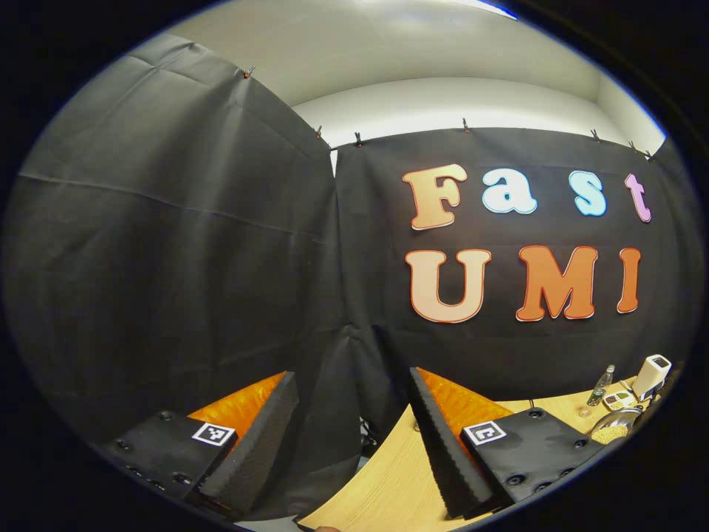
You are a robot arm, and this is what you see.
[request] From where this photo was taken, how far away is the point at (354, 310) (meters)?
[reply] Close to 0.958m.
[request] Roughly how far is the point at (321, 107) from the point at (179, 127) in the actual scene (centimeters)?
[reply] 163.2cm or so.
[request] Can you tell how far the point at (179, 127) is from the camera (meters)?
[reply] Somewhere near 0.326m.
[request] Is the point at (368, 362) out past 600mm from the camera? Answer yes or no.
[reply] Yes
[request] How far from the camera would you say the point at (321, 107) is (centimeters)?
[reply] Looks like 150.9cm.
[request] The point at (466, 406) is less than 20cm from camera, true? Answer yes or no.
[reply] Yes
